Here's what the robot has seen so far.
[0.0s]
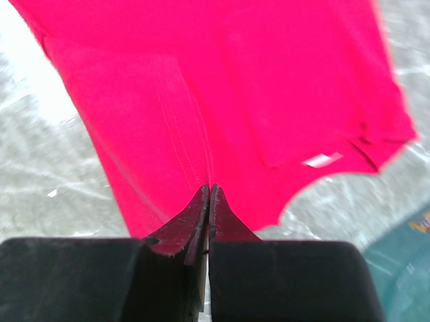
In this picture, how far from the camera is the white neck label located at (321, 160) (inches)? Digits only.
12.5
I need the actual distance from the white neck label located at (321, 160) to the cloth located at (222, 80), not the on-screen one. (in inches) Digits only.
5.9
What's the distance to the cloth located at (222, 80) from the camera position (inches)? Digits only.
11.1
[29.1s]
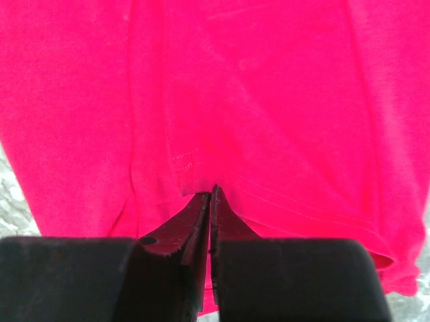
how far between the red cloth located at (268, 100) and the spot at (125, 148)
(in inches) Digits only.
3.4
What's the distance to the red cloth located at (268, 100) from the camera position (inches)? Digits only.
5.9
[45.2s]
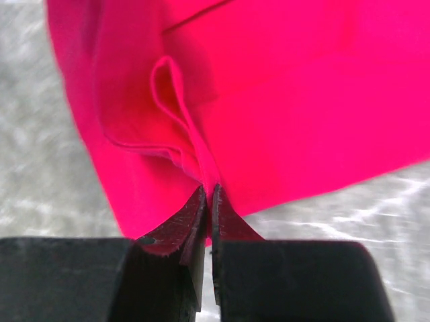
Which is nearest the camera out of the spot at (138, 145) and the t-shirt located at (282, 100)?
spot at (138, 145)
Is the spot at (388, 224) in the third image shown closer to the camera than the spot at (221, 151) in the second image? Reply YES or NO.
NO
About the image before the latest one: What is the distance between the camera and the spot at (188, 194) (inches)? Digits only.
6.3
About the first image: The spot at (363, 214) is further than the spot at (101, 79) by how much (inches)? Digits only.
3.8
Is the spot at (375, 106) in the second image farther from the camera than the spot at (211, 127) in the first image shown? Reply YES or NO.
NO
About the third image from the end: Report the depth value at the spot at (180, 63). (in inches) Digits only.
10.6
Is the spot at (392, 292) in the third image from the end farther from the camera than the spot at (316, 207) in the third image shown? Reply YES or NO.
YES
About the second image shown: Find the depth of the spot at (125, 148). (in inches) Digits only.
5.8
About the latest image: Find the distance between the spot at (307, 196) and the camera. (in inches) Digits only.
8.9
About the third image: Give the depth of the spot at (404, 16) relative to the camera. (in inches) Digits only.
7.8
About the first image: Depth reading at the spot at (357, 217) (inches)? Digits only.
13.6
